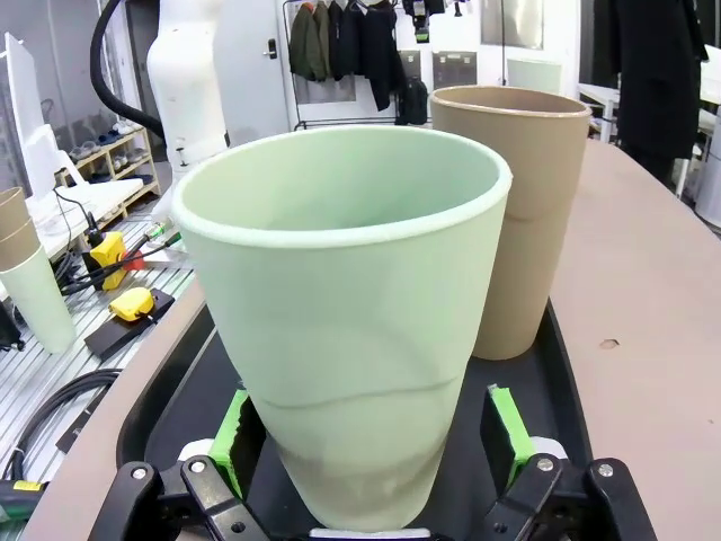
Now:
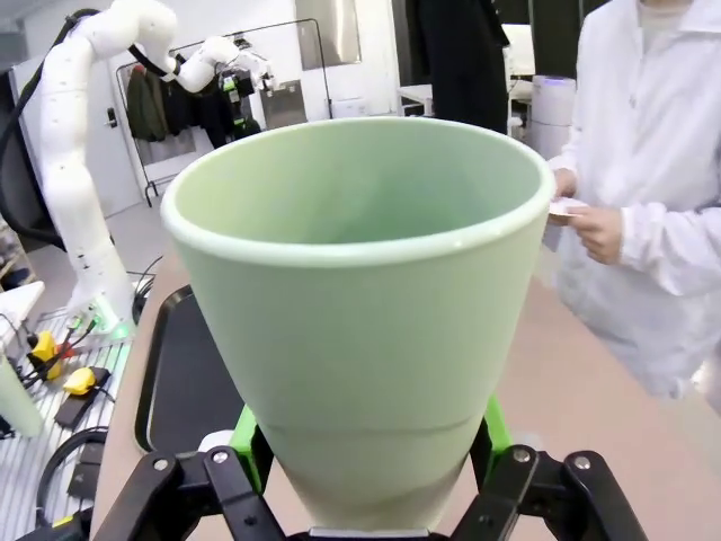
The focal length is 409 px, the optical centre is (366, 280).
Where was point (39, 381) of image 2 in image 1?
[92, 288]
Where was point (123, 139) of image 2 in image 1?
[280, 72]
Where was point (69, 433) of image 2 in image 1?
[95, 365]
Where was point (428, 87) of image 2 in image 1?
[612, 90]
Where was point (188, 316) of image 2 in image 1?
hidden
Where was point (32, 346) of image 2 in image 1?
[92, 245]
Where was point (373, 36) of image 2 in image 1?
[558, 25]
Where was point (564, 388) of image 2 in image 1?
out of view
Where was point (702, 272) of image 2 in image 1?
out of view
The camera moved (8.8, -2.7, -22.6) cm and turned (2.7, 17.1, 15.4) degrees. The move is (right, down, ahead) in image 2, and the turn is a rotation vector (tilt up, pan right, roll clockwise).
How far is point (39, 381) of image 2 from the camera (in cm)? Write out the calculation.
Match in image 1: (92, 288)
Lens distortion: too large to triangulate
Depth ≈ 68.3 cm
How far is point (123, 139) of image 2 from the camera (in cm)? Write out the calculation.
Match in image 1: (280, 72)
Lens distortion: too large to triangulate
Depth ≈ 338.2 cm
